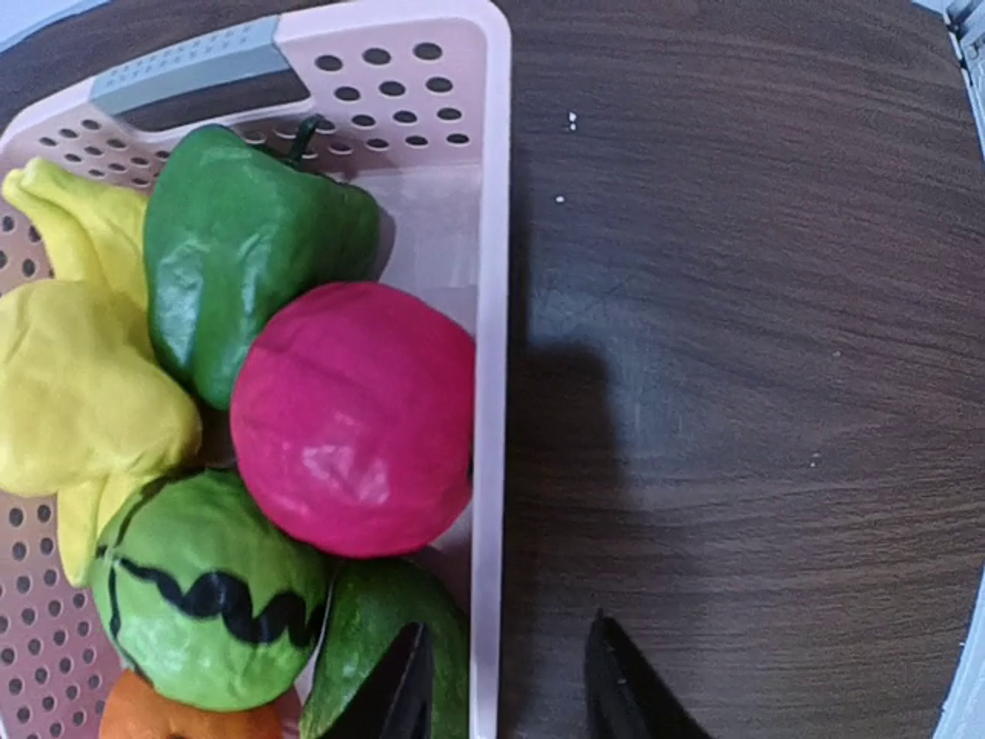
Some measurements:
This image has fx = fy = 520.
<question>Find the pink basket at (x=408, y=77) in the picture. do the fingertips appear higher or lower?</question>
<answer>lower</answer>
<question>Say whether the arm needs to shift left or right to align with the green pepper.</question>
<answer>left</answer>
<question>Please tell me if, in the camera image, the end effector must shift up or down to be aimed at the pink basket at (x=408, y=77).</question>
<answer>up</answer>
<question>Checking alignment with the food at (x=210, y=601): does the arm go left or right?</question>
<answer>left</answer>
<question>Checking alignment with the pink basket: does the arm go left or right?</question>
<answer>left</answer>
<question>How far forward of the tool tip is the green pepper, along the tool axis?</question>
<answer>3 inches</answer>
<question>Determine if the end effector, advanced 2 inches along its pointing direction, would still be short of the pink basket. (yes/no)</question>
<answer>yes</answer>
